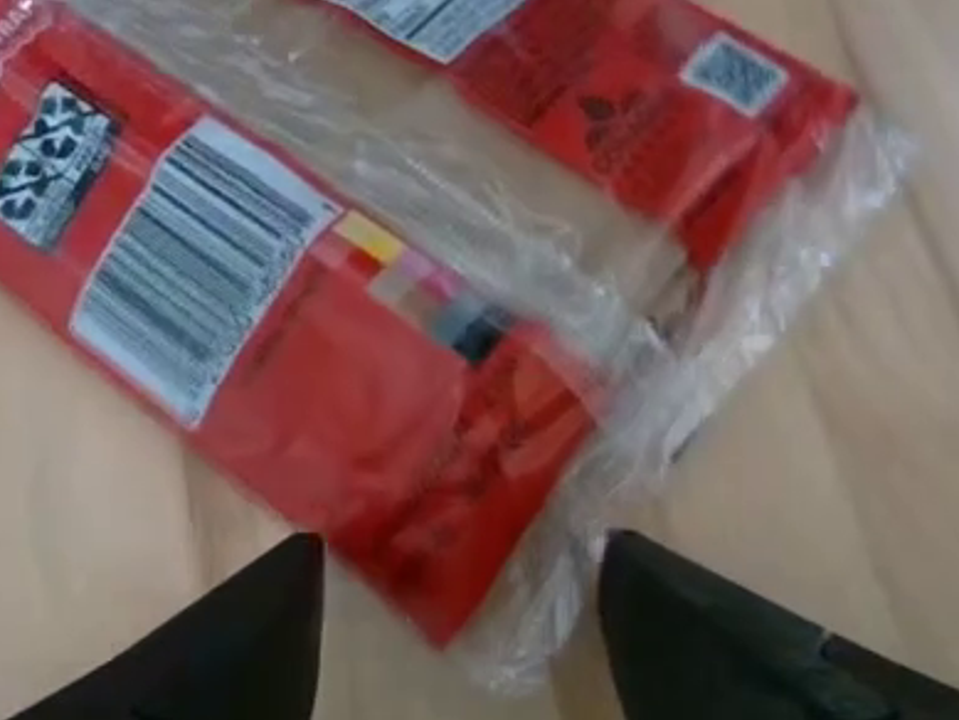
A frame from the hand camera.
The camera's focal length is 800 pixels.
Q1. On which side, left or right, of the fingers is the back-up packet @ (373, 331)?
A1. left

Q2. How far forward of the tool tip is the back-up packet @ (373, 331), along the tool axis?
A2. roughly 0.7 centimeters

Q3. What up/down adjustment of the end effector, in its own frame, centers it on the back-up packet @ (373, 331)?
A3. up by 3.3 centimeters

